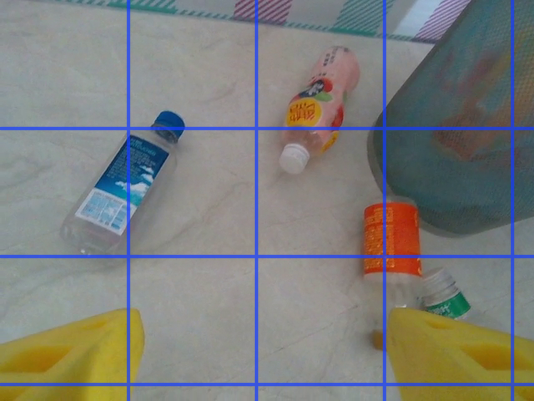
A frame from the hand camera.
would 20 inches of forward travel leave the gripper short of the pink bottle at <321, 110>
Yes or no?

No.

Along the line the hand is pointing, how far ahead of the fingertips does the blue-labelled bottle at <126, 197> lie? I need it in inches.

7.4

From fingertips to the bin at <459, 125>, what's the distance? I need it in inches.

12.0

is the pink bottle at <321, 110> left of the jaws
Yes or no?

No.

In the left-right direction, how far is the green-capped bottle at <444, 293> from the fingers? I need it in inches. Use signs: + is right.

+7.5

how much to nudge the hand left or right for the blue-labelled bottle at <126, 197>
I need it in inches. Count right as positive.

-4.6

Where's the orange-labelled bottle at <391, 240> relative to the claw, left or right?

right

